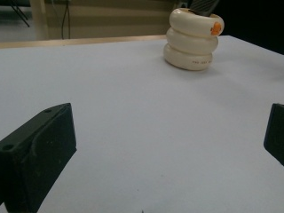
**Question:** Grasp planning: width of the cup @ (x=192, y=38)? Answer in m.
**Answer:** Around 0.097 m, I'd say.

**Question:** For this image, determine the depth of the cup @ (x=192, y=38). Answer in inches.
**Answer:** Somewhere near 13.5 in.

